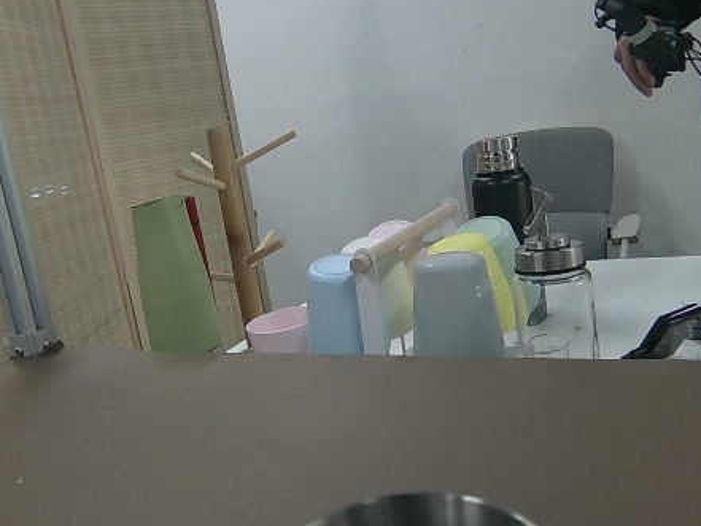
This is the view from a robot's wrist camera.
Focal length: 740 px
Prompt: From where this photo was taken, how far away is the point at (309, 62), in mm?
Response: 2615

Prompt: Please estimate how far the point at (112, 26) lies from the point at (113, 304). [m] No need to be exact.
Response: 0.61

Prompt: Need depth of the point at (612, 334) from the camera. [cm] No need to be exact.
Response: 83

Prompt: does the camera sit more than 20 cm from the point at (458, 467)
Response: yes

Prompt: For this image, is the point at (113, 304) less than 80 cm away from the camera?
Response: no

